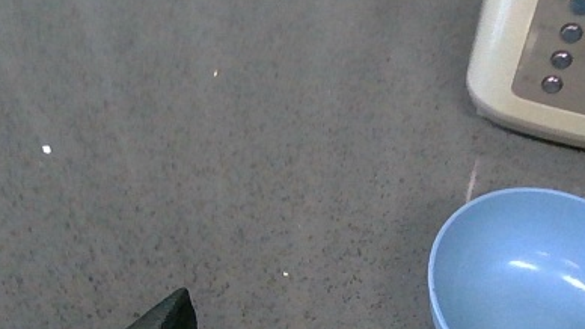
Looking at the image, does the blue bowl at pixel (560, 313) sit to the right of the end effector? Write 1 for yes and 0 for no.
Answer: 1
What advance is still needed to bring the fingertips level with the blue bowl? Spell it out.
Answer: nineteen centimetres
